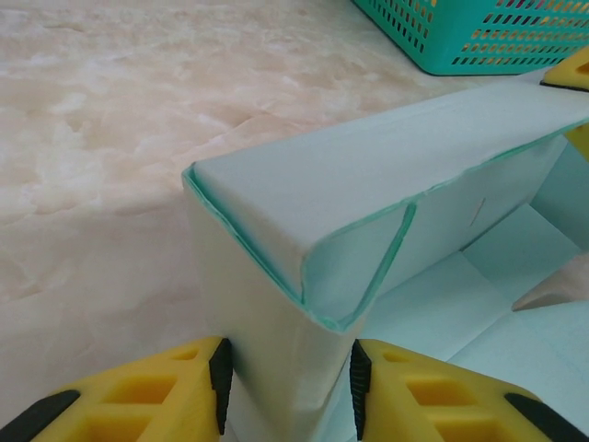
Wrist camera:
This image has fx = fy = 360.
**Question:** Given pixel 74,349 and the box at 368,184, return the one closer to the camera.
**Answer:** box at 368,184

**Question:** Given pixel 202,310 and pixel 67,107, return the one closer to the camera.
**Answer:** pixel 202,310

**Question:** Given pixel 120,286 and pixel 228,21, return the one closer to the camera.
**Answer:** pixel 120,286

